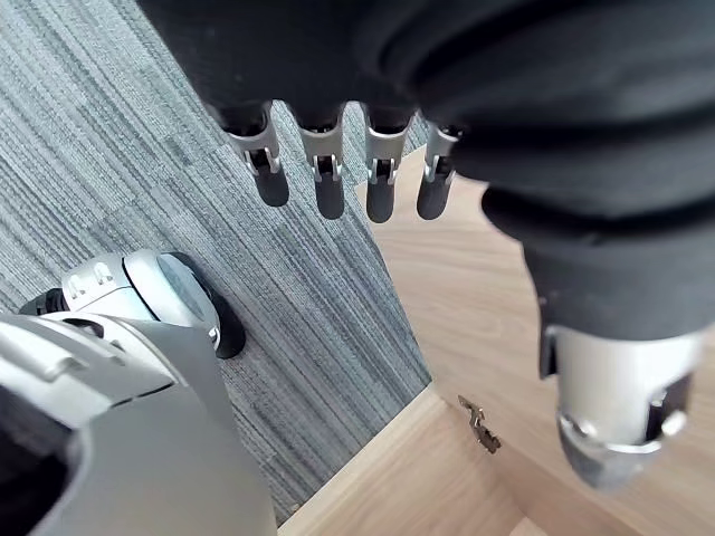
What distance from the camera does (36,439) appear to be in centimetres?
11.3

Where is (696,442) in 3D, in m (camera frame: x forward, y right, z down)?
(0.226, 0.221, 0.111)

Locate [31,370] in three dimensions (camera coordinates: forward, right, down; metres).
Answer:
(0.122, -0.123, 0.034)

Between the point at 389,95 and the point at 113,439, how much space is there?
132 mm

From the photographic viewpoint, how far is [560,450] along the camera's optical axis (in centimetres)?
37.7

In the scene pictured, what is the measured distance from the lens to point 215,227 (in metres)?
0.542

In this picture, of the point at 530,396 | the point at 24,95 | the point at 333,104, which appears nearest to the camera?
the point at 333,104

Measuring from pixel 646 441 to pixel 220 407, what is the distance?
0.628 feet

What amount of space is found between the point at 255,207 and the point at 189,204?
3.83 inches

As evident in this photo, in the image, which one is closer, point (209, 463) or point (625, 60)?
point (625, 60)

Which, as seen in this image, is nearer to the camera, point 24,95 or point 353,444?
point 24,95

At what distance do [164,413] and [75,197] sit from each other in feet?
1.634

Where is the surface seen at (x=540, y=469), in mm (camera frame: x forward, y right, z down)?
(450, 227, 254)

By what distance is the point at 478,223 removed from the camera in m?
0.322

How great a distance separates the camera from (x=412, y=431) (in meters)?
0.629

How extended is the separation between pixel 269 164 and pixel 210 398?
0.428ft

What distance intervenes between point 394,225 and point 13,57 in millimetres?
557

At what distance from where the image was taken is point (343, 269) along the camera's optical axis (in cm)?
62.4

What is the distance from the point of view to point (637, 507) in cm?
30.8

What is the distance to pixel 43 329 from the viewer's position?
0.143 metres

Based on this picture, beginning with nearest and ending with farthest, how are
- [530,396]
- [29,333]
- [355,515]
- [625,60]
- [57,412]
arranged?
[625,60]
[57,412]
[29,333]
[530,396]
[355,515]

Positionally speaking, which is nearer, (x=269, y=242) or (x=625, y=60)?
(x=625, y=60)

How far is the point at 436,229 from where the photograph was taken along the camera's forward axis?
0.393 meters
